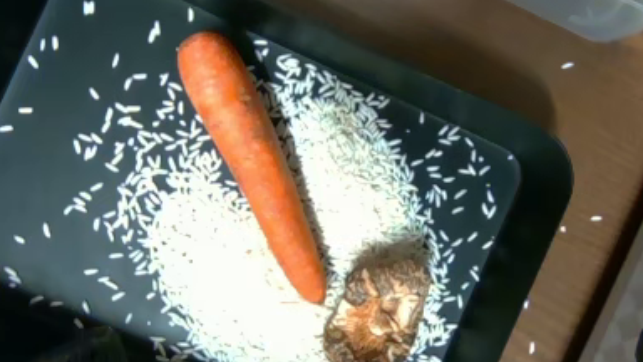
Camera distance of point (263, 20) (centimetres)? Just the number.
25.4

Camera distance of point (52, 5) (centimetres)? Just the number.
27.1

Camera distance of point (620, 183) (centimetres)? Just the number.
27.2

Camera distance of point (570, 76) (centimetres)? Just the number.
27.0

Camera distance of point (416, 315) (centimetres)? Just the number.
25.3

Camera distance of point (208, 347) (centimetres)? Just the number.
27.8

